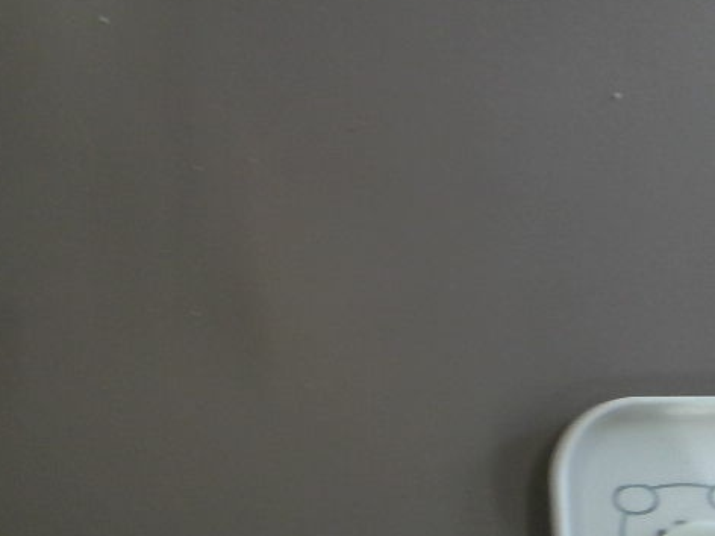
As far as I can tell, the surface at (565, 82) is 29.5 centimetres from the camera.
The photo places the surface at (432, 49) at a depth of 29.0 centimetres.
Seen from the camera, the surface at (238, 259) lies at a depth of 27.1 centimetres.
